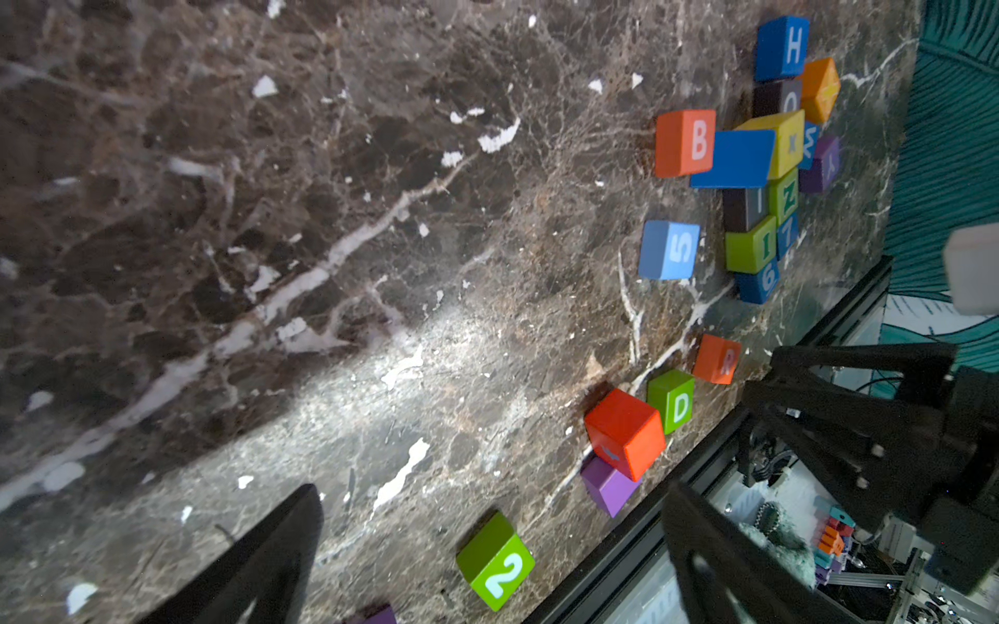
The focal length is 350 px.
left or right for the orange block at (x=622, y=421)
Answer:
Confirmed: right.
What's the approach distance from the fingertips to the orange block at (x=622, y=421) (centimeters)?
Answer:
About 8.0 centimeters along the axis.
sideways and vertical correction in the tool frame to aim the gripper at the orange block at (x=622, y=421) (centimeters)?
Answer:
Move the gripper 7.1 centimeters right and 5.1 centimeters down.
